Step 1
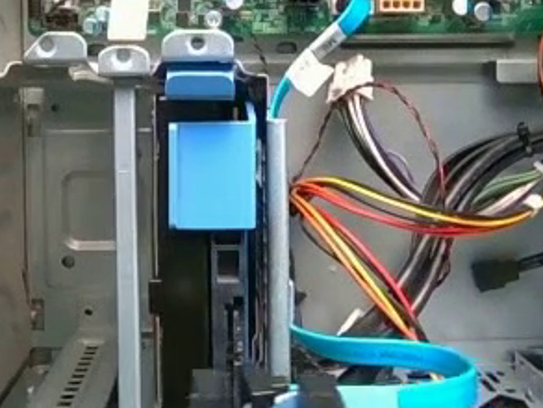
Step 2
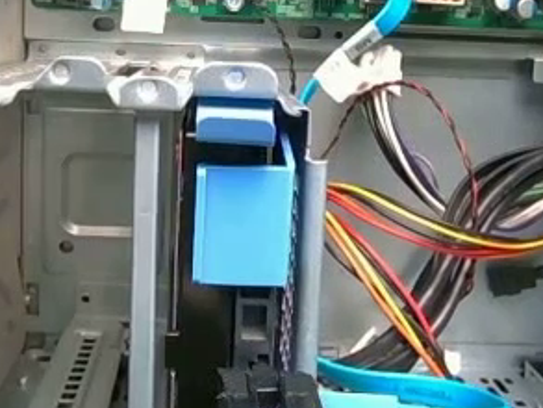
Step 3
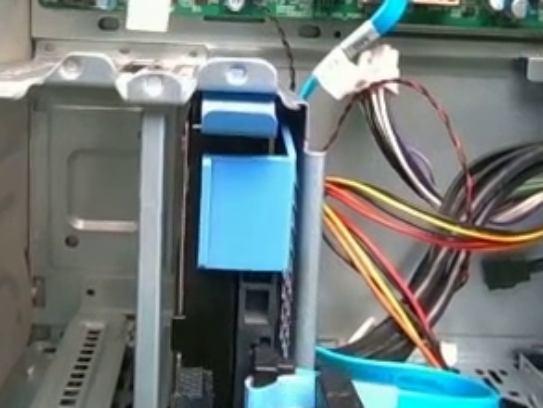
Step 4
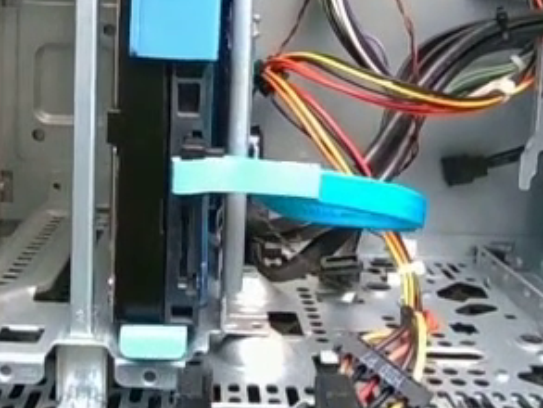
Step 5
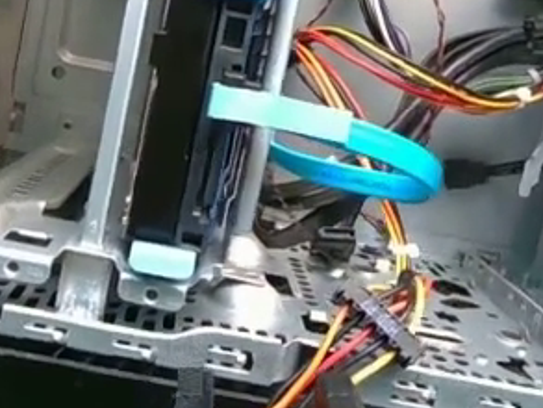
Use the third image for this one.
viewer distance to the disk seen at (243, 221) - 17 centimetres.
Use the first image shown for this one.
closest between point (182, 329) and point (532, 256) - Point (182, 329).
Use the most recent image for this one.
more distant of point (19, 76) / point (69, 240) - Point (19, 76).
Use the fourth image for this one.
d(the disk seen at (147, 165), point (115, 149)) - 1 centimetre.
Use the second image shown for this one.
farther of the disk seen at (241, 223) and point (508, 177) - Point (508, 177).
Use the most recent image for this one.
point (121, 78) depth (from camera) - 18 centimetres.
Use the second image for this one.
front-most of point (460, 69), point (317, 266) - Point (317, 266).
